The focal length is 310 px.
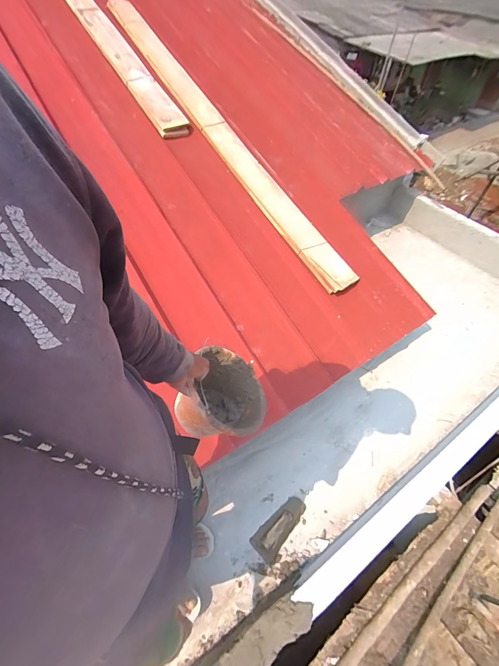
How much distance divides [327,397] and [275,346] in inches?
16.13

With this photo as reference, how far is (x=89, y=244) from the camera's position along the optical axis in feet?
0.68

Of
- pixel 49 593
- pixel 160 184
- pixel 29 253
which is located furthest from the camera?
pixel 160 184

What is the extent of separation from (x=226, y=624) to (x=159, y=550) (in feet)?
3.39

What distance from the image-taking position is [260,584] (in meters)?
1.07

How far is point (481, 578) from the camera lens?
4.855 feet

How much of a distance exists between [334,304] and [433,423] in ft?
2.48

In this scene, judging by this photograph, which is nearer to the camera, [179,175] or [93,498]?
[93,498]

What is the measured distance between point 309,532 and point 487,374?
1318 millimetres

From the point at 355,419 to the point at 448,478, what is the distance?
1.412 feet

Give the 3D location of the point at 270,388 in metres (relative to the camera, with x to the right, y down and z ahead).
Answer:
(0.090, 0.232, 1.277)

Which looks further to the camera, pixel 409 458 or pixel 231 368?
pixel 409 458

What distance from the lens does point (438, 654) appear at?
4.340 ft

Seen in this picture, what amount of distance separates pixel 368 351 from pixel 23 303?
145.7cm

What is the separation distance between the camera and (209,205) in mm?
1600

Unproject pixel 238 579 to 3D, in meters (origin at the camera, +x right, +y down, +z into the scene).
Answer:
(-0.038, 0.868, 1.076)

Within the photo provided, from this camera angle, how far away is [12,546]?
0.494ft

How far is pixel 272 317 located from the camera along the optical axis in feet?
4.64

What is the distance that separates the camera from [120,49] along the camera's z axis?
1.95 metres

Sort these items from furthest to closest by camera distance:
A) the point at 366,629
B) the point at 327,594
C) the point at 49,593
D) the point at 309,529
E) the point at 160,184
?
1. the point at 160,184
2. the point at 366,629
3. the point at 309,529
4. the point at 327,594
5. the point at 49,593

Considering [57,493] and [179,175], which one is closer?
[57,493]

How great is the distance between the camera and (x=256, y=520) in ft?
3.86

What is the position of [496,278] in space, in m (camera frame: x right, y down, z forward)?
(1.822, -0.403, 2.247)
